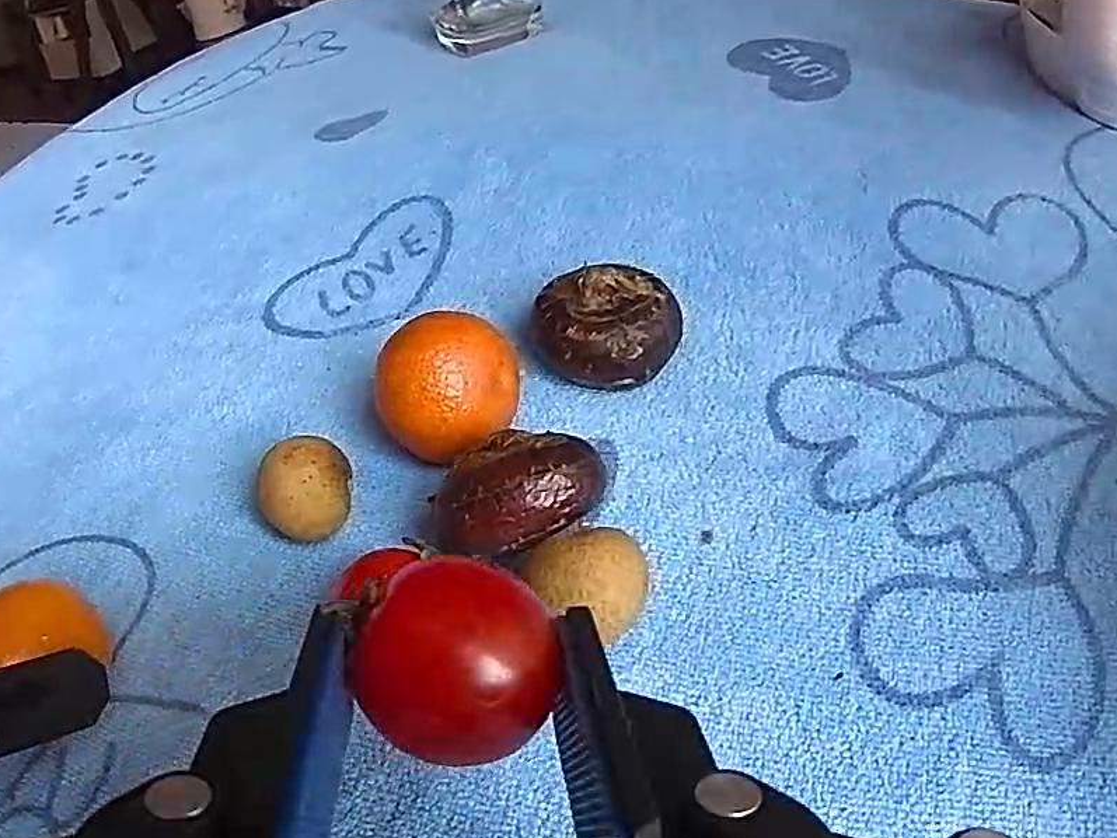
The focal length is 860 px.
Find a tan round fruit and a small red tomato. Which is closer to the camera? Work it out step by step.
Tan round fruit: at (302, 491), depth ~ 20.9 cm
Small red tomato: at (457, 667), depth ~ 10.6 cm
Compare the depths: 10.6 < 20.9
Answer: small red tomato
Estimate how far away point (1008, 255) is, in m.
0.24
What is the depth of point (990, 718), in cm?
14.3
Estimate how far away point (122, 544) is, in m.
0.23
